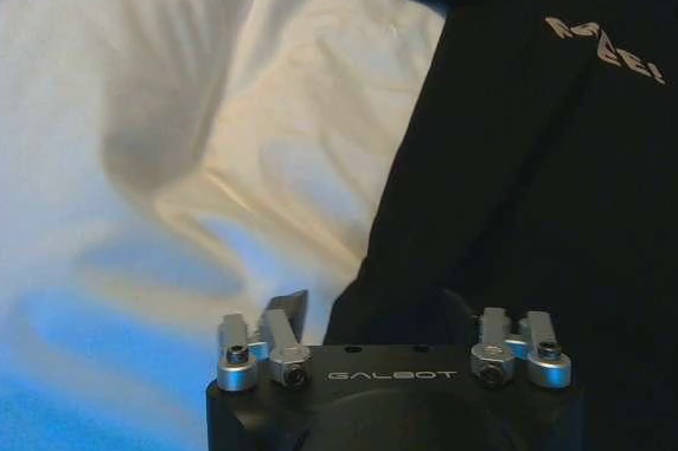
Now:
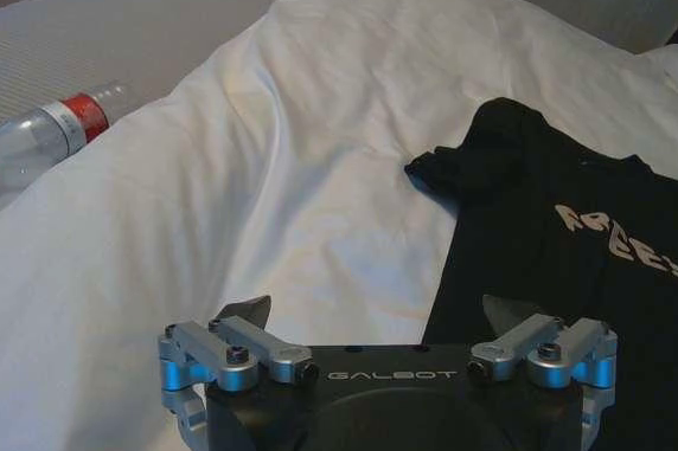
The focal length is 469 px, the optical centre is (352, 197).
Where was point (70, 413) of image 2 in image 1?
[103, 125]
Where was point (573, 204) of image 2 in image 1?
[563, 17]
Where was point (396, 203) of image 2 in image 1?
[386, 5]
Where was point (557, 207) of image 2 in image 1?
[548, 19]
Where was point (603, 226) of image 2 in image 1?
[592, 32]
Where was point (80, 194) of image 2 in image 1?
out of view
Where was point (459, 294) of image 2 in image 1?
[449, 73]
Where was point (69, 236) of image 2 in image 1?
[74, 6]
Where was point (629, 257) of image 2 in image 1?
[616, 63]
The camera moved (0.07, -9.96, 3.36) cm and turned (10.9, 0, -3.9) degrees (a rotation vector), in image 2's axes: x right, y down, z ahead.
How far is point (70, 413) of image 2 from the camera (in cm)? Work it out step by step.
Same point in image 1: (103, 125)
Lens distortion: small
With the camera's turn undone = (103, 125) rotated by (-10.9, 0, 3.9) degrees = (109, 198)
Disparity in y = 198 - 413 = -215 px
Pixels from centre = 198 - 197 = 1 px
Depth = (focal length * move down - pixels from centre * move ahead) / disparity = (469 * (-9.96) - 1 * 3.36) / (-215) = (-4671.24 - 3.36) / (-215) = -4674.6 / (-215) = 21.7 cm
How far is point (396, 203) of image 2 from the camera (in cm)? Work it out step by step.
Same point in image 1: (386, 5)
Lens distortion: small
With the camera's turn undone = (386, 5) rotated by (-10.9, 0, 3.9) degrees = (393, 105)
Disparity in y = 105 - 203 = -98 px
Pixels from centre = 105 - 197 = -92 px
Depth = (focal length * move down - pixels from centre * move ahead) / disparity = (469 * (-9.96) - (-92) * 3.36) / (-98) = (-4671.24 - (-309.12)) / (-98) = -4362.12 / (-98) = 44.5 cm
